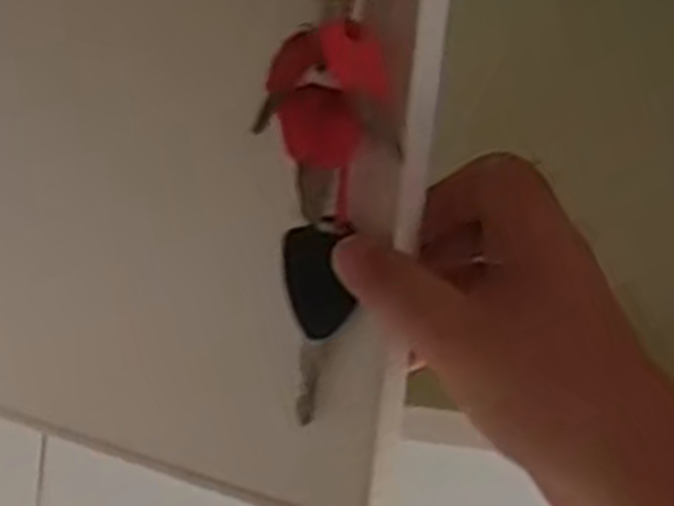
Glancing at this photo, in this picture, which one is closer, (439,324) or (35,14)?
(439,324)

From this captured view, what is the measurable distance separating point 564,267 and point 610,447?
58 millimetres

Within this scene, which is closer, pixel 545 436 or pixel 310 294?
pixel 545 436

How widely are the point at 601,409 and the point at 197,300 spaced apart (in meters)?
0.221

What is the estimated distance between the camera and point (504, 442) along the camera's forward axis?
33.6 centimetres

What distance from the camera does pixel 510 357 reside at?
32.8 centimetres

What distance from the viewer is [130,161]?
1.609ft

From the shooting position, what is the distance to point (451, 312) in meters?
0.339

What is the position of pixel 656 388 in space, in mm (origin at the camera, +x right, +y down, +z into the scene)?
(93, 39, 316)

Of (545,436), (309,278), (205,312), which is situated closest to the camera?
(545,436)

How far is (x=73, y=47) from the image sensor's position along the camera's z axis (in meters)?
0.488

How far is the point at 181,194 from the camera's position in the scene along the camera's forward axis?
18.98 inches

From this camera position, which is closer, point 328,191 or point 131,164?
point 328,191

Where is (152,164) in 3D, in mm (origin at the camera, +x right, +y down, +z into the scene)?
(-86, -41, 487)

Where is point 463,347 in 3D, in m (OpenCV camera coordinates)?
(0.039, 0.029, 0.336)

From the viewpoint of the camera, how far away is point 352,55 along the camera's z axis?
349 mm

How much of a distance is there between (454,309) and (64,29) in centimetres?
25.3

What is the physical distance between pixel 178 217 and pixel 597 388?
0.761 feet

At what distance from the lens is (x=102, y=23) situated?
48.1 cm

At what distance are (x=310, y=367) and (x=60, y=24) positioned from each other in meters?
0.218

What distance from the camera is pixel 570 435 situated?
322 millimetres

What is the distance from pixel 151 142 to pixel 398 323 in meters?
0.189

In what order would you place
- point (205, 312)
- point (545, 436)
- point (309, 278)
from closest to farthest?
point (545, 436) < point (309, 278) < point (205, 312)
